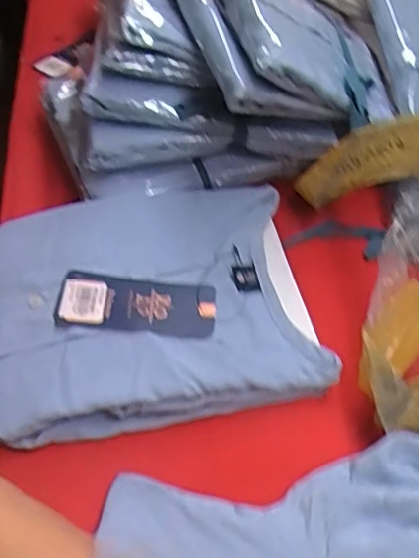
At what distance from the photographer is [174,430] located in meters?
0.47

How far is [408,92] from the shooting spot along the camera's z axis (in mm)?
560

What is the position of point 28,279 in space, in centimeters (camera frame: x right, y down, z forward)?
(-14.3, 0.1, 50.3)

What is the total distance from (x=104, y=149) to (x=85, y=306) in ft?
0.51

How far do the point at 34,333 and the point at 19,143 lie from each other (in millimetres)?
315

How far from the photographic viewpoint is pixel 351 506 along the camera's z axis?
1.325 feet

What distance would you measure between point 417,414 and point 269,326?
4.99 inches

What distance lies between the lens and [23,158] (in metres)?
0.71

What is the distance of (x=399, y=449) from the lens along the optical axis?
429 millimetres

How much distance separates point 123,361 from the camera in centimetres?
46.0

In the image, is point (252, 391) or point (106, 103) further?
point (106, 103)

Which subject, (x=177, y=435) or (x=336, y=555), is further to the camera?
(x=177, y=435)

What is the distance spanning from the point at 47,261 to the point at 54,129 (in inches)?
7.74

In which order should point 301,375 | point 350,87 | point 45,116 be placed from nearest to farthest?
1. point 301,375
2. point 350,87
3. point 45,116

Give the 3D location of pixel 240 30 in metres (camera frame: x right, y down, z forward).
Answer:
(0.024, -0.194, 0.485)

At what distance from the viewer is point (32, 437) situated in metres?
0.45

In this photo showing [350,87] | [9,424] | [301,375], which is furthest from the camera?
[350,87]

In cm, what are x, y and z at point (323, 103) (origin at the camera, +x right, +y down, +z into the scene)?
(9.7, -14.8, 52.7)

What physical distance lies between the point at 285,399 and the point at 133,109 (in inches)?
10.81

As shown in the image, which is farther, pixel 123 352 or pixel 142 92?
pixel 142 92

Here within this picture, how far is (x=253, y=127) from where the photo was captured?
56.2cm

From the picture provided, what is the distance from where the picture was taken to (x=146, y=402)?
17.66 inches

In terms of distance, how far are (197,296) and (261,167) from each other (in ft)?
0.57
